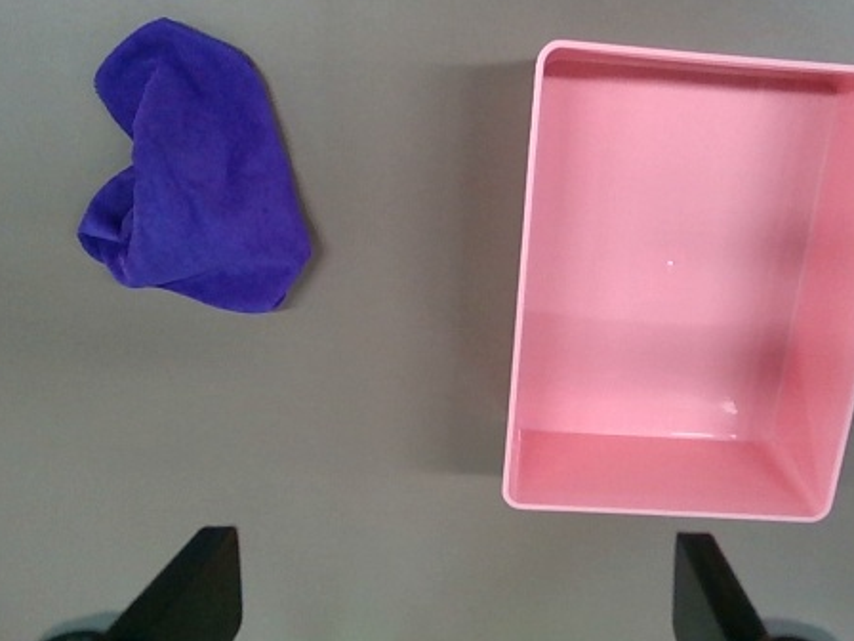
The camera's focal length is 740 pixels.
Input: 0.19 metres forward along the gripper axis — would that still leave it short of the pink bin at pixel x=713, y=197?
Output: Yes.
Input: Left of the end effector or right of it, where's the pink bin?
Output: Right.
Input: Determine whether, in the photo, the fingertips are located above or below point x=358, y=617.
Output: Above.
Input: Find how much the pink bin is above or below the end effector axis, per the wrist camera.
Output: 0.074 metres up.
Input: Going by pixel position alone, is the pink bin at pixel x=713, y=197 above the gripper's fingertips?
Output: Yes.
